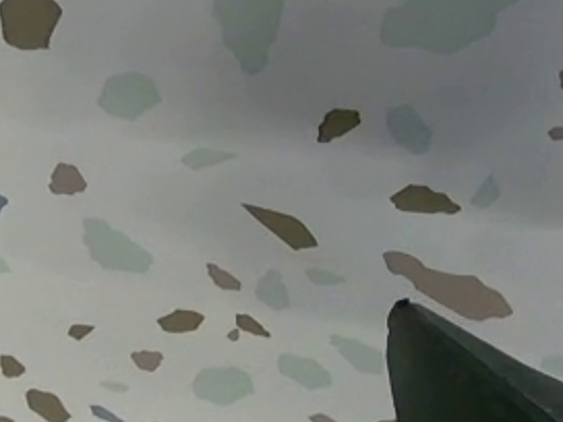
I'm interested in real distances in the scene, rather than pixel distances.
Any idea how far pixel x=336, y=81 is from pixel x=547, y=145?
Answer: 4.0 cm
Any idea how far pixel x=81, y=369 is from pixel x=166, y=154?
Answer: 9.4 cm
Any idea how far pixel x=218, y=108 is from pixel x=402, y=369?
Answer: 6.2 cm
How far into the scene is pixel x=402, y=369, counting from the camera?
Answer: 14.2 cm
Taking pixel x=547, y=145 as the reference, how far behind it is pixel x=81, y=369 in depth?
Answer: 8.2 cm
